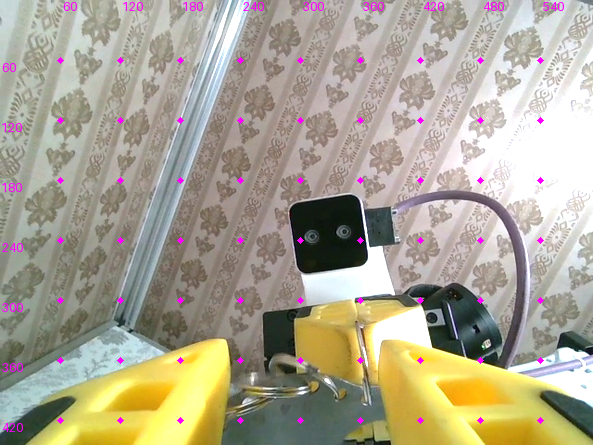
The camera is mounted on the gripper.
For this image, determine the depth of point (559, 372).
Point (559, 372) has a depth from the camera of 12.7 inches.
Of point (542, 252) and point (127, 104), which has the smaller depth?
Between point (542, 252) and point (127, 104), the one closer to the camera is point (127, 104).
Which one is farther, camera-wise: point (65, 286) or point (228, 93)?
As for point (65, 286) and point (228, 93), the farther away is point (228, 93).
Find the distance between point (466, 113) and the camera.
Point (466, 113) sits 26.6 inches from the camera.
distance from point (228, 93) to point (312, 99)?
A string stretched from point (228, 93) to point (312, 99) would measure 7.1 inches.
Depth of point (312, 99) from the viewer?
In camera coordinates, point (312, 99) has a depth of 28.6 inches.
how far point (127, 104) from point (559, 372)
Point (127, 104) and point (559, 372) sit about 26.2 inches from each other.
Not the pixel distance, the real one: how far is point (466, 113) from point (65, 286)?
In the real scene, point (466, 113) and point (65, 286) are separated by 31.5 inches, point to point.
